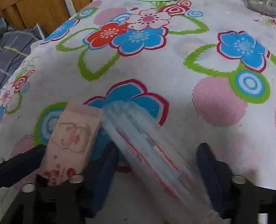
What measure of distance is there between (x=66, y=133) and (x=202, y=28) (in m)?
0.21

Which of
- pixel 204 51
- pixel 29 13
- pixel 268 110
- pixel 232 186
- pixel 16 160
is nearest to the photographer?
pixel 232 186

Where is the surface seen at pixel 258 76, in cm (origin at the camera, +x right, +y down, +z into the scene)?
(12.9, -3.7, 14.7)

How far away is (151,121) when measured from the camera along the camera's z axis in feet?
0.46

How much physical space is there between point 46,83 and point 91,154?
118mm

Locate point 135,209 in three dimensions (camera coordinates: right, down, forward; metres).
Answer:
(-0.004, 0.069, 0.106)

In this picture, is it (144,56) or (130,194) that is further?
(144,56)

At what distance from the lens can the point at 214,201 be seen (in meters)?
0.07

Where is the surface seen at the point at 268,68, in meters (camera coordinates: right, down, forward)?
(0.152, -0.051, 0.152)

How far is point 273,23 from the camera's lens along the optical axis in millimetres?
204

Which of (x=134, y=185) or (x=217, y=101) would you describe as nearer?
(x=134, y=185)

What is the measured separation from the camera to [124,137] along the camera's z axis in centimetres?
13.4

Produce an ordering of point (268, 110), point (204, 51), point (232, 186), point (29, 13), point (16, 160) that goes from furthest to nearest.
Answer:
point (29, 13) > point (204, 51) > point (268, 110) > point (16, 160) > point (232, 186)

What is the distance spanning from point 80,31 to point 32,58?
0.301 feet

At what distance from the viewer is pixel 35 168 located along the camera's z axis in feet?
0.39

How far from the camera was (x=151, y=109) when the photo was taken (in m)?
0.15

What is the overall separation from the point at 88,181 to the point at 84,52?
0.18 meters

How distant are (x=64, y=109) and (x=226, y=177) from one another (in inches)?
6.01

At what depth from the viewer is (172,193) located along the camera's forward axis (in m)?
0.11

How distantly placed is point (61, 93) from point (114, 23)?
14.2 centimetres

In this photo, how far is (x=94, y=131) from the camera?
0.13 metres

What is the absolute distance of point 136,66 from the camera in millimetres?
179

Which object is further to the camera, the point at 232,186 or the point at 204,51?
the point at 204,51
